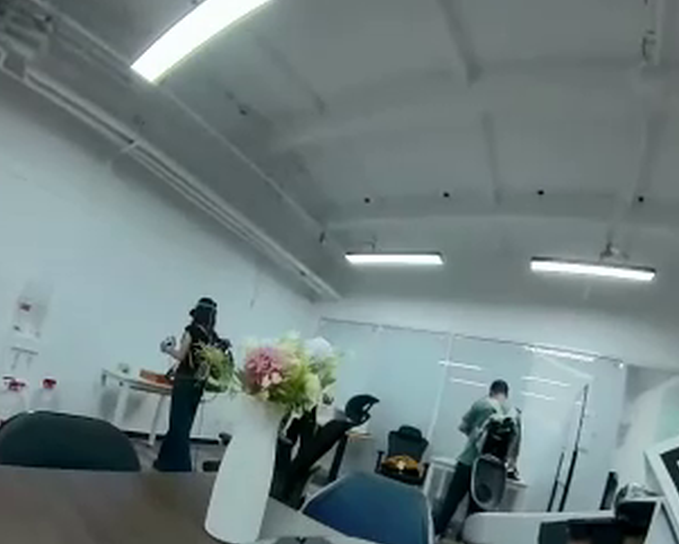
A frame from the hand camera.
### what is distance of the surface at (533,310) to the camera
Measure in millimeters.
4280 mm.

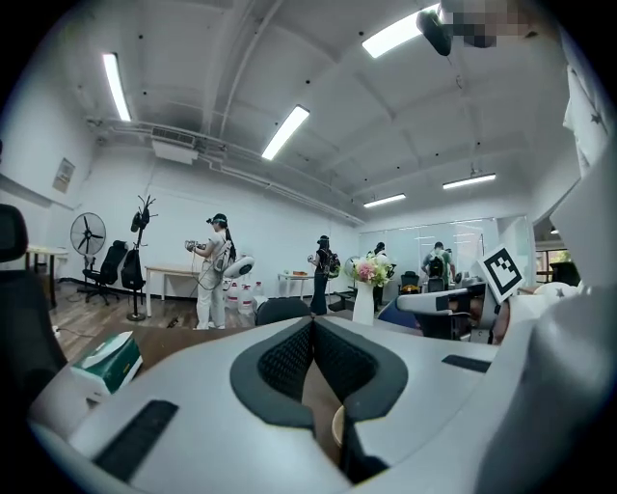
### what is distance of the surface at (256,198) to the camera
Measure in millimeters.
3282 mm.

